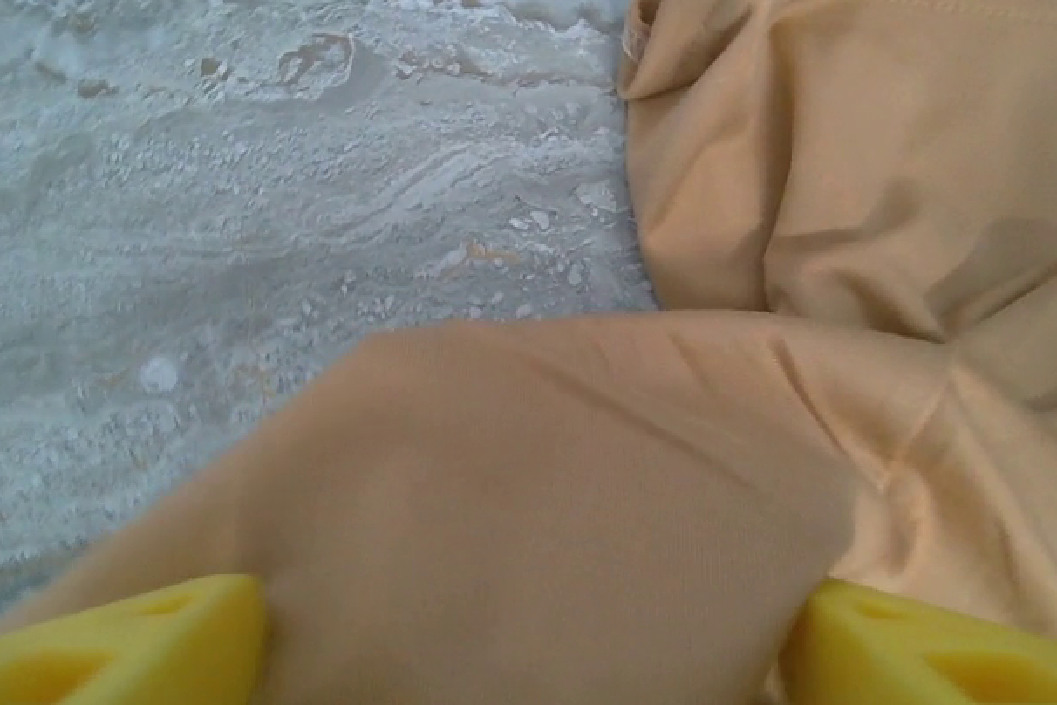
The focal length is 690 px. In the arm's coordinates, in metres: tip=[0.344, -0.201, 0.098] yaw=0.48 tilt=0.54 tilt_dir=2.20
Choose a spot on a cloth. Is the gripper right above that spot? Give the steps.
Cloth: at (539, 543)
Where the gripper would land: (517, 614)
Gap right in the image ≈ 0.003 m
Gap up in the image ≈ 0.010 m
Image right, in the arm's axes = (cos(yaw), sin(yaw)) = (cos(0.48), sin(0.48)) = (0.887, 0.462)
Image up, in the arm's axes = (-sin(yaw), cos(yaw)) = (-0.462, 0.887)
Move = gap right × image right + gap up × image up = 0.003 × (0.887, 0.462) + 0.010 × (-0.462, 0.887) = (-0.002, 0.010) m
Goal = tip + move = (0.344, -0.201) + (-0.002, 0.010) = (0.342, -0.191) m
Distance to move = √((-0.002)² + 0.010²) = 0.010 m
Lined up (within 0.02 m)? 0.010 < 0.02, so yes
